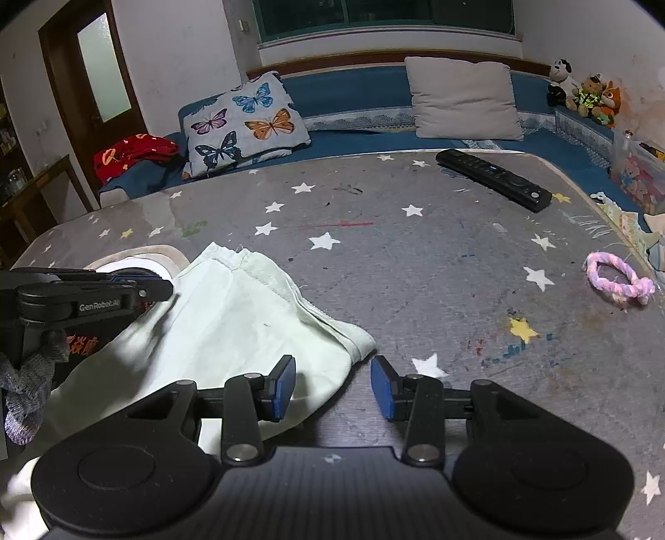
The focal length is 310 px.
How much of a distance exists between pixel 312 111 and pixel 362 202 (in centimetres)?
149.5

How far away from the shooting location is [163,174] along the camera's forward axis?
4.690 feet

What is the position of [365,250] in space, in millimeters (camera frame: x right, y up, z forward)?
(28, 33, 269)

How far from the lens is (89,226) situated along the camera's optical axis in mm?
463

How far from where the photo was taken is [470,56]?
1.52m

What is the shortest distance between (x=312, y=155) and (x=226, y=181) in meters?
1.03

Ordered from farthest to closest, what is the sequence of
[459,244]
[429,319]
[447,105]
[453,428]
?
1. [447,105]
2. [459,244]
3. [429,319]
4. [453,428]

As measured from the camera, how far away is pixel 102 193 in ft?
3.75

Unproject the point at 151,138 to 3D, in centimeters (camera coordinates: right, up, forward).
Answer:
(-99.0, 80.8, 131.2)

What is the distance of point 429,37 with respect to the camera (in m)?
1.62

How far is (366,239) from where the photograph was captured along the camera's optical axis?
0.922 feet

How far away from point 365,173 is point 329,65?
175.6 centimetres

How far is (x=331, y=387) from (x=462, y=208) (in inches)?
9.30

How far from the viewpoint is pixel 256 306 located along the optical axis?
0.20 m

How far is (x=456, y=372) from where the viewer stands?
17.4 centimetres

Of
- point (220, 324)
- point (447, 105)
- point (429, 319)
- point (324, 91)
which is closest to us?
point (220, 324)

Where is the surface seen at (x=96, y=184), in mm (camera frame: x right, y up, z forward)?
(-2104, 919, 2021)

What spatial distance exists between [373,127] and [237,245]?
5.023ft

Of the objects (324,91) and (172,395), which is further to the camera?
(324,91)

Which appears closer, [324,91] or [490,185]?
[490,185]

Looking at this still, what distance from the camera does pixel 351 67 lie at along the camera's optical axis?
57.47 inches

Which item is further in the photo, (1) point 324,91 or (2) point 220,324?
(1) point 324,91

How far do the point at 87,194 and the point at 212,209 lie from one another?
2.77 meters
